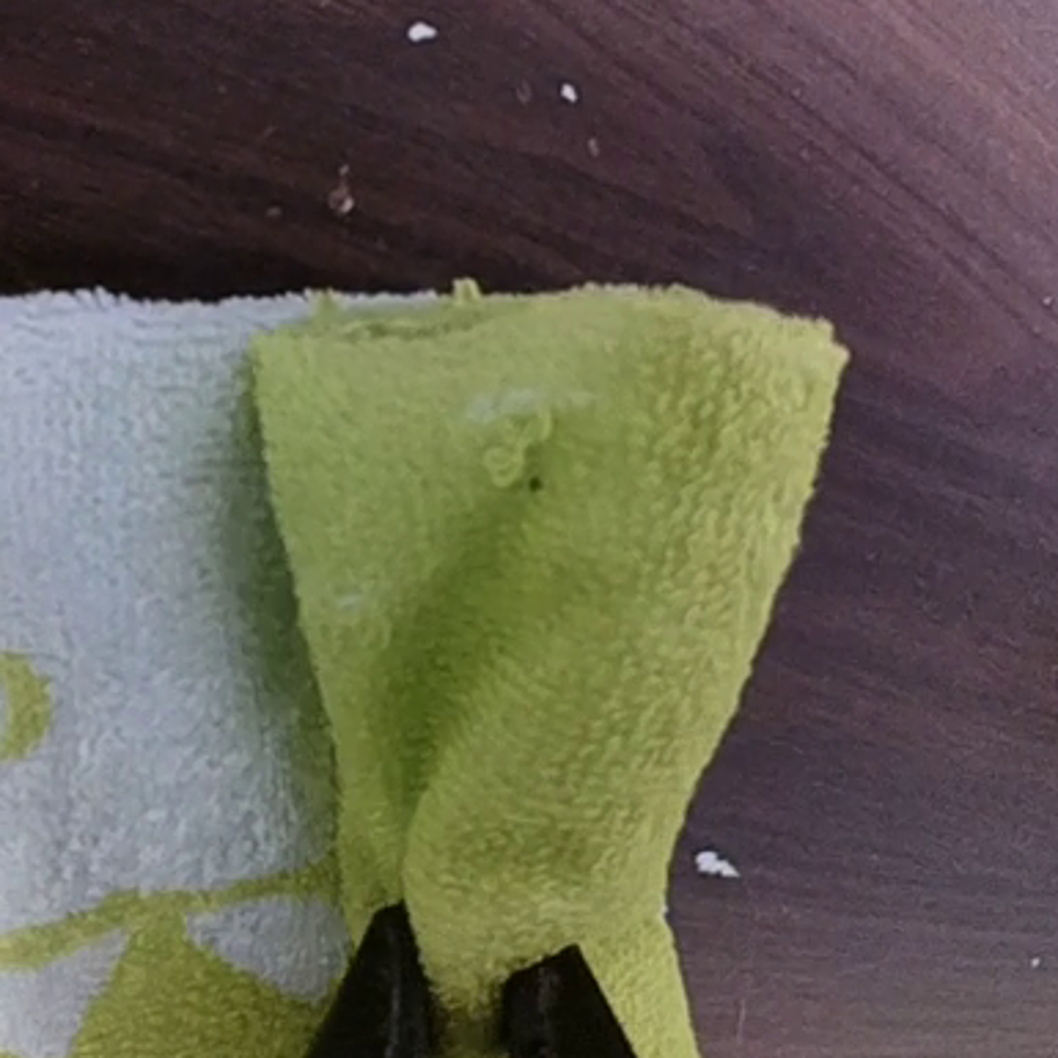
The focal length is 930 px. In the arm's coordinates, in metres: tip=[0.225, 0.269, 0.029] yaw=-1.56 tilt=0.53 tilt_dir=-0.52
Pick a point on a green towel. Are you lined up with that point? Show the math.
Green towel: pixel (539, 498)
Going straight down, the gripper lands at: (468, 944)
Gap right in the image ≈ -0.001 m
Gap up in the image ≈ 0.050 m
Image right, in the arm's axes = (cos(yaw), sin(yaw)) = (cos(-1.56), sin(-1.56)) = (0.011, -1.000)
Image up, in the arm's axes = (-sin(yaw), cos(yaw)) = (1.000, 0.011)
Move = gap right × image right + gap up × image up = -0.001 × (0.011, -1.000) + 0.050 × (1.000, 0.011) = (0.050, 0.002) m
Goal = tip + move = (0.225, 0.269) + (0.050, 0.002) = (0.275, 0.271) m
Distance to move = √(0.050² + 0.002²) = 0.050 m
Lined up (within 0.02 m)? 0.050 ≥ 0.02, so no
